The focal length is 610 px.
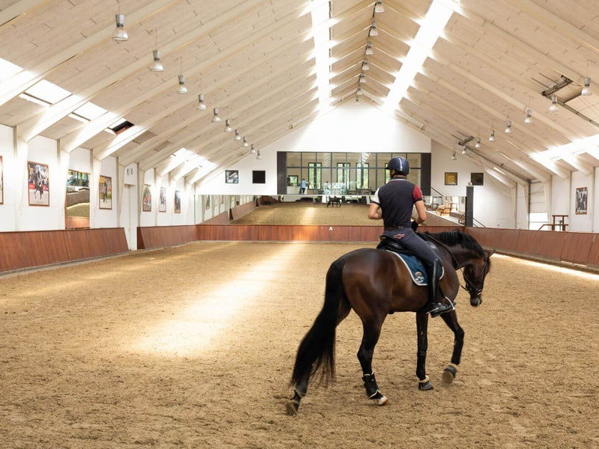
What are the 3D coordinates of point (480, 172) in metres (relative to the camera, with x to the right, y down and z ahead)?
(11.87, -3.42, 39.56)

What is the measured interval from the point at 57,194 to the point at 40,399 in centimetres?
1684

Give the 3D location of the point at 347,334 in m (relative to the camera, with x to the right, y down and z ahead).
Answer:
(0.59, 1.35, 7.46)

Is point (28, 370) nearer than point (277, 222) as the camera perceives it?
Yes

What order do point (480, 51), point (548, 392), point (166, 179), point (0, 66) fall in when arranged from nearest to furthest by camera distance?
1. point (548, 392)
2. point (0, 66)
3. point (480, 51)
4. point (166, 179)

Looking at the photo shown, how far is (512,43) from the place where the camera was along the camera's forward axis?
17883 millimetres

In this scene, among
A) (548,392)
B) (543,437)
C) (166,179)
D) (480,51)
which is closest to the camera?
(543,437)

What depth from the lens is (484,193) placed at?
131 feet

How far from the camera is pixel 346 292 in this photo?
460 cm

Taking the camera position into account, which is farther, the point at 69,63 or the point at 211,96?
the point at 211,96

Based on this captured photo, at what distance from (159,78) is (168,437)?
16.8 metres

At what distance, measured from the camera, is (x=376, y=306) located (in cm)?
459

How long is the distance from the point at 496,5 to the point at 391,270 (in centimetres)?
1417

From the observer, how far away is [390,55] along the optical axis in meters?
26.6

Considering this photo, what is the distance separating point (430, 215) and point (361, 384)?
35.1 meters

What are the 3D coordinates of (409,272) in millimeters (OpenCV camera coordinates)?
(875, 379, 4848)

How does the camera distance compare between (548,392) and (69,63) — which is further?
(69,63)

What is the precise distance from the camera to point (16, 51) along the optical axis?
44.4 feet

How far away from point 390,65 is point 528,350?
77.9 feet

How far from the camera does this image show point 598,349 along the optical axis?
6.46 m

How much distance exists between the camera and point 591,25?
584 inches

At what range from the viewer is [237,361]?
238 inches

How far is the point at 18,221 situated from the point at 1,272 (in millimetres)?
3788
